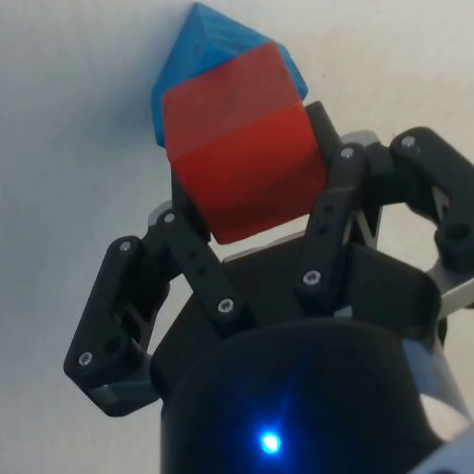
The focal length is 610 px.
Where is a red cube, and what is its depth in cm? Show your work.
Pixel: (245, 159)
Edge pixels: (177, 176), (308, 119)
Apparent size = sqrt((308 - 177)^2 + (176 - 119)^2) = 143 px
Actual size ≈ 4.4 cm
Distance from the camera = focal length * actual size / apparent size = 610 * 4.4 / 143 = 18.8 cm
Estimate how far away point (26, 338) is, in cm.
40.4
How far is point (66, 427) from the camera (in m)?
0.466
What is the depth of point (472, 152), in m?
0.343
